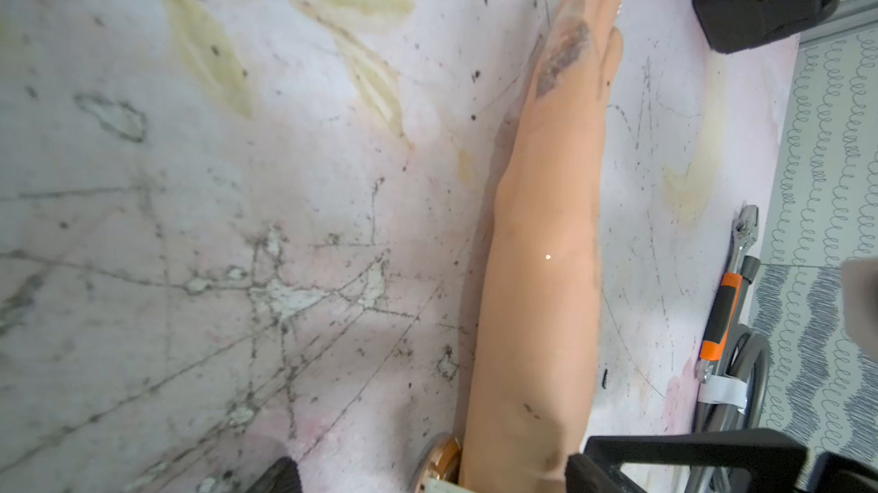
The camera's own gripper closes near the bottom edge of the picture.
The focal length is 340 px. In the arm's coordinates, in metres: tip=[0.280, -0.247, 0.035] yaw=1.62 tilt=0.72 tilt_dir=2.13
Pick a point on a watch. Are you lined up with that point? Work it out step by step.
Watch: pixel (439, 491)
Spot straight below the gripper: (387, 435)
Gap right in the image ≈ 0.011 m
Gap up in the image ≈ -0.017 m
Image right, in the arm's axes = (cos(yaw), sin(yaw)) = (cos(1.62), sin(1.62)) = (-0.049, 0.999)
Image up, in the arm's axes = (-sin(yaw), cos(yaw)) = (-0.999, -0.049)
Move = gap right · image right + gap up · image up = 0.011 · (-0.049, 0.999) + (-0.017) · (-0.999, -0.049) = (0.016, 0.012) m
Goal = tip + move = (0.280, -0.247) + (0.016, 0.012) = (0.296, -0.235) m
Distance to move = √(0.016² + 0.012²) = 0.02000 m
Lined up (within 0.02 m)? 0.02000 ≥ 0.02, so no
